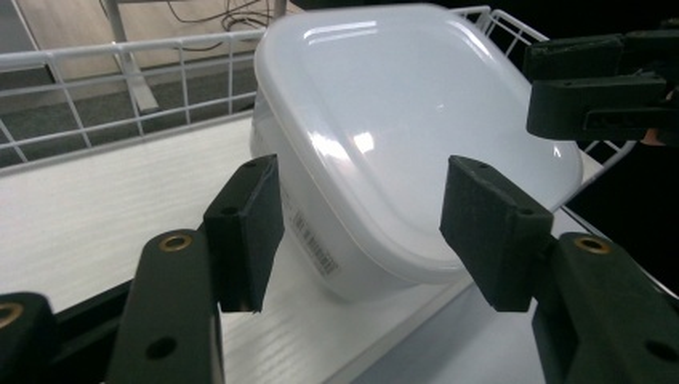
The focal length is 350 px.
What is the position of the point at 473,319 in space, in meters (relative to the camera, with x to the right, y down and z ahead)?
(0.149, 0.142, 0.386)

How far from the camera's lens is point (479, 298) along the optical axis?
0.404 m

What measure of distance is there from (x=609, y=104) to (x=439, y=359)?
0.292 m

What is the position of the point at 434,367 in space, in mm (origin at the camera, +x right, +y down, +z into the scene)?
(94, 174, 343)

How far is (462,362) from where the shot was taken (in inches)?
13.87

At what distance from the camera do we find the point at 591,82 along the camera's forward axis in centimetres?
14.3

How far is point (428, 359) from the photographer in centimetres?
34.7

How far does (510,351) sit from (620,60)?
1.024 feet

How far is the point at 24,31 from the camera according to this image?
45.75 inches

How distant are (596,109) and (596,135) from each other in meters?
0.012

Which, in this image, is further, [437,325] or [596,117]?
[437,325]

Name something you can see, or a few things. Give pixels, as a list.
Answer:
- container (401, 136)

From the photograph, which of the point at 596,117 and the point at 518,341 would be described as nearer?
the point at 596,117

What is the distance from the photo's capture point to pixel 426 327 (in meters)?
0.367

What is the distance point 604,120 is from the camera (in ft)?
0.475

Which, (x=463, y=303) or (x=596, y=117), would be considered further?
(x=463, y=303)

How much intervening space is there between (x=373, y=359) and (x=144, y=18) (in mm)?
2058

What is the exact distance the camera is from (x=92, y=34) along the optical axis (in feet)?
5.086
